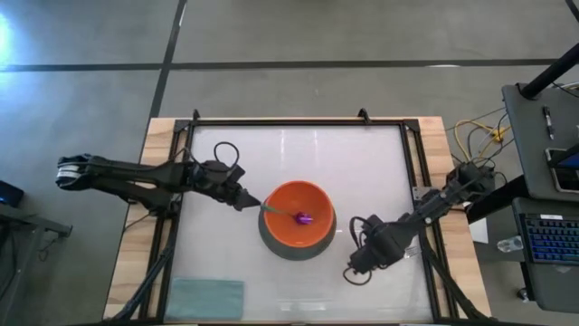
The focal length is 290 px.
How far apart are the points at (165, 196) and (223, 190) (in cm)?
24.2
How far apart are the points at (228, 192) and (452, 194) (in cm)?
55.9
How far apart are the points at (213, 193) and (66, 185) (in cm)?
34.8
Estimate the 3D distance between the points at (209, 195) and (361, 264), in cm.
43.9
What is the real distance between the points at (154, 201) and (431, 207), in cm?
77.1
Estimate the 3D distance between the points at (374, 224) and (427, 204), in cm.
19.6
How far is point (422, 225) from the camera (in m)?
0.62
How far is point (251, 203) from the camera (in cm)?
85.4
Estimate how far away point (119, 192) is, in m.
0.81
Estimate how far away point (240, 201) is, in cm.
76.4
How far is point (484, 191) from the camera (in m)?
0.65
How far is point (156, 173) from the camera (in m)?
0.73
